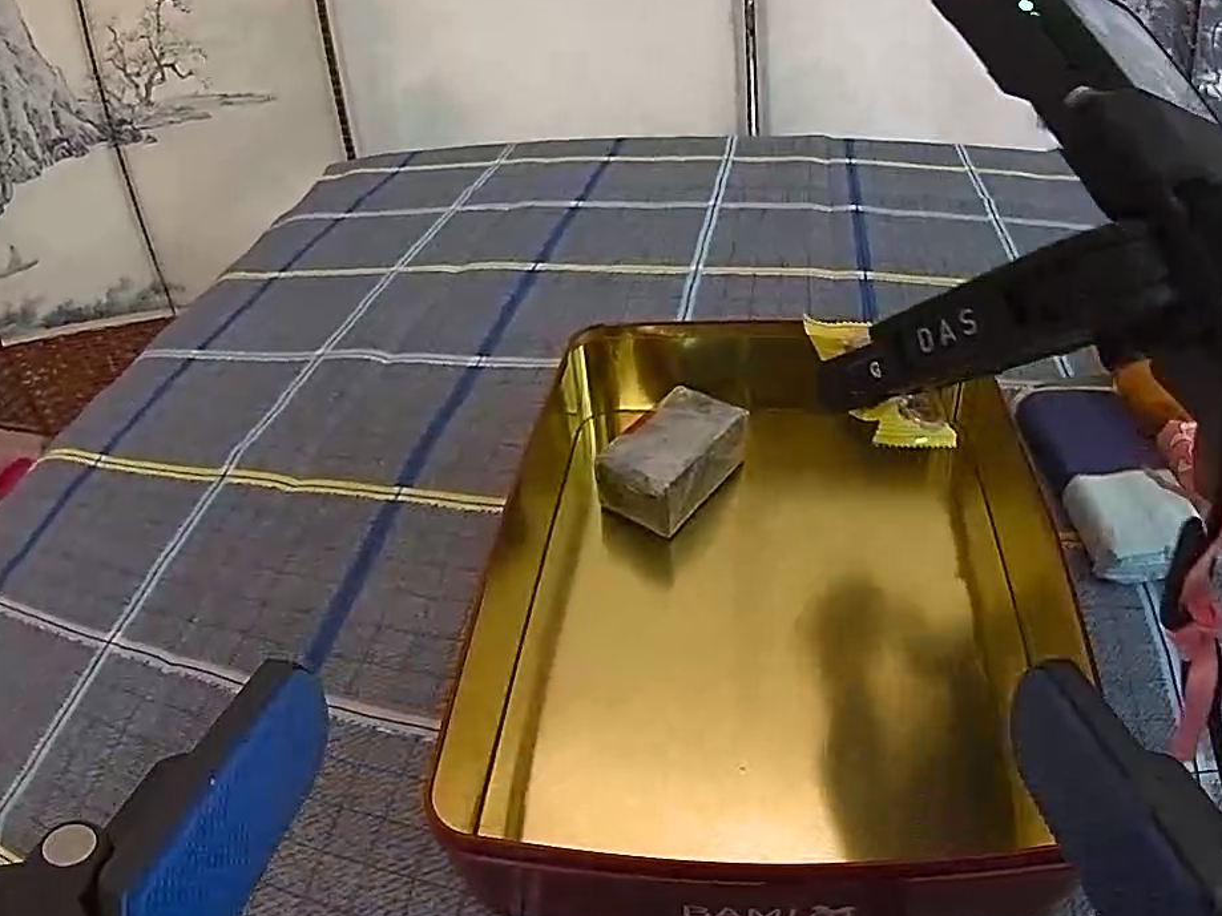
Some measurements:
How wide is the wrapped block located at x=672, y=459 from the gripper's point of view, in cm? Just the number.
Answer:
4.2
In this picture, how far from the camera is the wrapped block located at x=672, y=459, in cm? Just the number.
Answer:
31.3
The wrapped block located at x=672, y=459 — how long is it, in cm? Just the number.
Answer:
6.5
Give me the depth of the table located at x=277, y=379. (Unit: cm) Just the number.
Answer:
43.5
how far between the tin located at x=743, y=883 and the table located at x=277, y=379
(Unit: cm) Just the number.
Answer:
38.6
